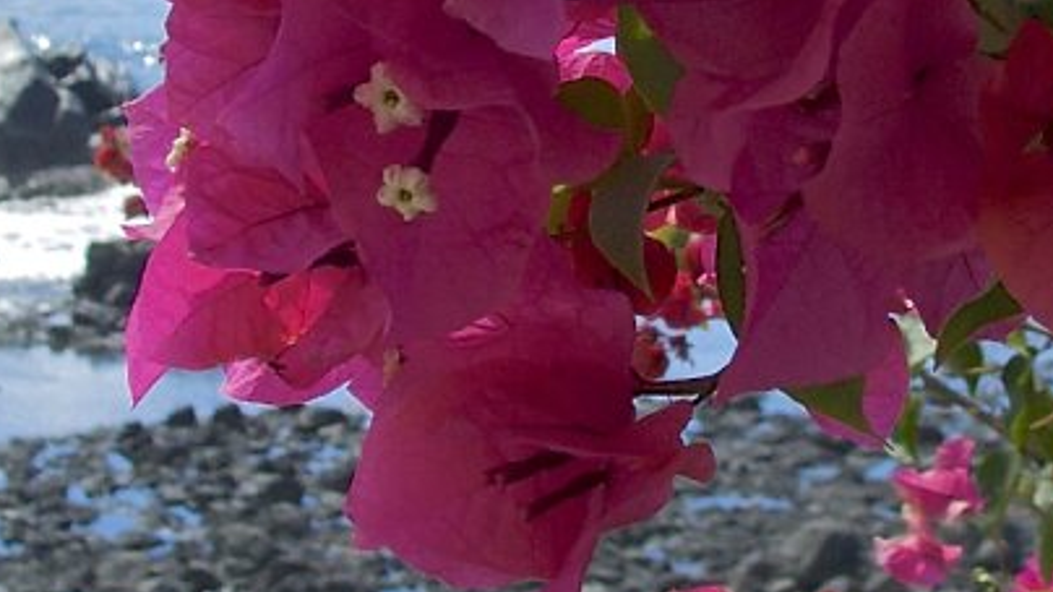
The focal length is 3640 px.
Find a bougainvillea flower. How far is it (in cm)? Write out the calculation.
Location: (519, 449)
Opposite edges: (405, 562), (634, 337)
Size in pixels = sqrt((634 - 405)^2 + (562 - 337)^2) = 321 px
Real size: about 4.5 cm
Distance from the camera = focal length * real size / size in pixels = 3640 * 4.5 / 321 = 51.0 cm
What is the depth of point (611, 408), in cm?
51.7
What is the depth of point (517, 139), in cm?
47.5
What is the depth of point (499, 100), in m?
0.464
